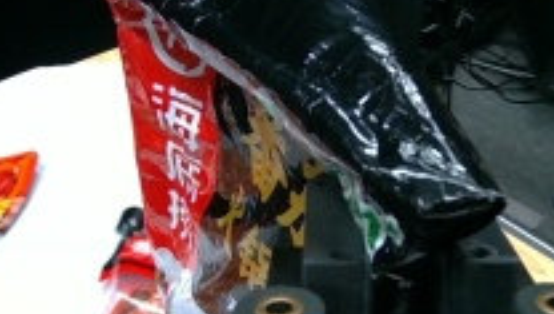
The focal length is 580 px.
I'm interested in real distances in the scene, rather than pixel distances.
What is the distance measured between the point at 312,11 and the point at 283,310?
0.163ft

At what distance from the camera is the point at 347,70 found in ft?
0.289

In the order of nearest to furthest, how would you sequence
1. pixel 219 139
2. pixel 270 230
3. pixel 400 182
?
pixel 400 182
pixel 270 230
pixel 219 139

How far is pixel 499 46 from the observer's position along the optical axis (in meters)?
2.011

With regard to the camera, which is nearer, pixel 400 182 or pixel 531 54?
pixel 400 182

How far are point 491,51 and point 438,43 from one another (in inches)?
11.74

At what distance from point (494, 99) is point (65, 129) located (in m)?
1.532

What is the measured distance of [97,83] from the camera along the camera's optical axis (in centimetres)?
63.4

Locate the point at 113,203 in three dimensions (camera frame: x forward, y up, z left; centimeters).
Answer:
(49.5, -3.9, 13.4)

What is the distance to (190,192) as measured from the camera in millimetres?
176

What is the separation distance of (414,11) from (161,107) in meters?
1.587

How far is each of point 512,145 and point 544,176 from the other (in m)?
0.144

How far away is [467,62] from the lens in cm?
194.6

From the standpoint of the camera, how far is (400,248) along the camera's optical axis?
78mm

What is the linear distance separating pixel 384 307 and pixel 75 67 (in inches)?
24.86

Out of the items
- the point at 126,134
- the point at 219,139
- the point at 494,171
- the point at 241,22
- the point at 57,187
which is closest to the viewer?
the point at 241,22

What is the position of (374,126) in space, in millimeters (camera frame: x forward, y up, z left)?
(82, 4, -14)

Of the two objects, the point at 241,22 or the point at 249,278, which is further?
the point at 249,278

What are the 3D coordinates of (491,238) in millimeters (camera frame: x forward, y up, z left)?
(77, -11, -30)

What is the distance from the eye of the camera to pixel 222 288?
0.553 ft

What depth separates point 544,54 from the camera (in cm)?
162.7

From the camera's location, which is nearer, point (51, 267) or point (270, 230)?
point (270, 230)

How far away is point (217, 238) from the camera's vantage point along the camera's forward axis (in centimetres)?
16.6
